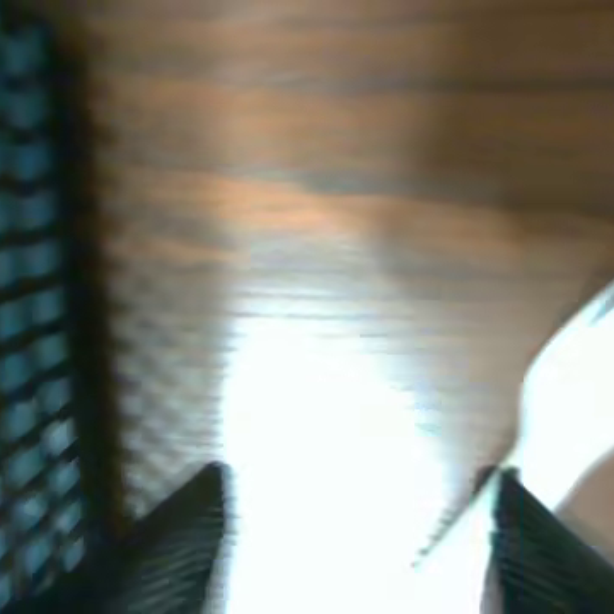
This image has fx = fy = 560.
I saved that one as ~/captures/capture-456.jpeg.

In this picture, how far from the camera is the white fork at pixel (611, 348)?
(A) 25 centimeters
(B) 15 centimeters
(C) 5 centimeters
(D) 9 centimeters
(B) 15 centimeters
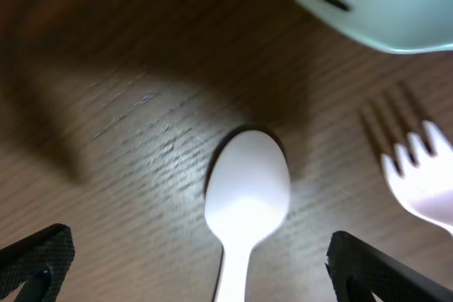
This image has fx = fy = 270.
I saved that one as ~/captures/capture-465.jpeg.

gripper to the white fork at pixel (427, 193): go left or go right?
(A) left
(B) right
(B) right
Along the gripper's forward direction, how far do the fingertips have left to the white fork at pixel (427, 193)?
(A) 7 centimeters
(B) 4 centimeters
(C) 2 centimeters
(C) 2 centimeters
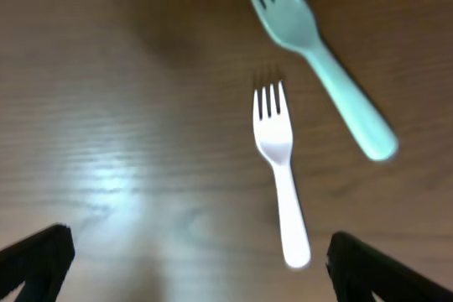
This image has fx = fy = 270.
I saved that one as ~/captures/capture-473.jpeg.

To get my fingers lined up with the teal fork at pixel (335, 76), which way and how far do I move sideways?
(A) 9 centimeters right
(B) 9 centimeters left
(A) 9 centimeters right
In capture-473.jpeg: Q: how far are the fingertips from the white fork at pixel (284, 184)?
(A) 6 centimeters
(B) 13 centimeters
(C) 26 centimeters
(B) 13 centimeters
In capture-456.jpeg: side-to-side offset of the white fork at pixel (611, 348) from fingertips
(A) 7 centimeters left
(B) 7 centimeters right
(B) 7 centimeters right
